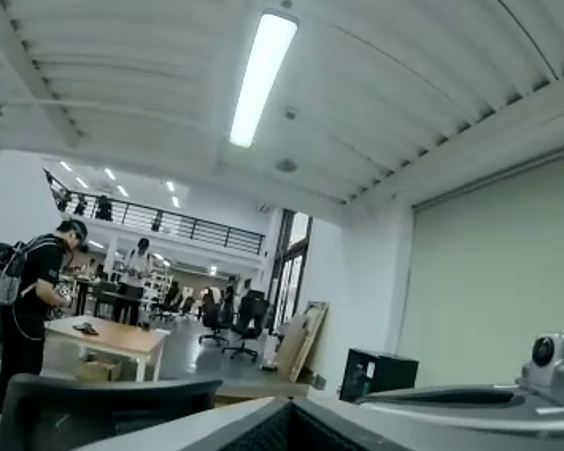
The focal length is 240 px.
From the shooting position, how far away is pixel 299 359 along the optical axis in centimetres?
304.5

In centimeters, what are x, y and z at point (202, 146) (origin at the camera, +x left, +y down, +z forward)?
(92.6, -94.9, 281.2)

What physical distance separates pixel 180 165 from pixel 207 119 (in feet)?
2.823

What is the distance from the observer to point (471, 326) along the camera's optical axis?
4.816ft

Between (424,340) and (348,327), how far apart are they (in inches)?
40.55

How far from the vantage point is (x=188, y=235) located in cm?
642.0

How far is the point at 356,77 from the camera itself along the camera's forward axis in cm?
166.4

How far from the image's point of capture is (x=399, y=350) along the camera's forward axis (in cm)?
202.4

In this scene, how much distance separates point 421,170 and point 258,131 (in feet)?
5.406

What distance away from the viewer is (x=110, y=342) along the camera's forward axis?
151.6cm

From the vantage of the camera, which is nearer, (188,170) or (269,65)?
(269,65)

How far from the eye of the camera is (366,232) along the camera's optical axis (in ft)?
9.821

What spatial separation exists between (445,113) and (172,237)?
6.191 metres

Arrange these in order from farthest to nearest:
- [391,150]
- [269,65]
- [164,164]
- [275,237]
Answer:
[275,237] → [164,164] → [391,150] → [269,65]

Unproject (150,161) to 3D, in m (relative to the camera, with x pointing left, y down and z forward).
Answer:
(1.634, -0.858, 2.868)

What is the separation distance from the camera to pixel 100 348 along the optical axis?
1414 millimetres

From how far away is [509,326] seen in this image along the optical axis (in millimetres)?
1190

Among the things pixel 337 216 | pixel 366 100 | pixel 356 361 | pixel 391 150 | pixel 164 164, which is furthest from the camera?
pixel 337 216

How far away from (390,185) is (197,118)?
2144mm

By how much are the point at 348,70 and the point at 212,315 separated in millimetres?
4692

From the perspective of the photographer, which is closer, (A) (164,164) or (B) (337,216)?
(A) (164,164)

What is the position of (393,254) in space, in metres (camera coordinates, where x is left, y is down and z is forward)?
(-1.174, 0.278, 2.389)

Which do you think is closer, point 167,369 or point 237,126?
point 237,126
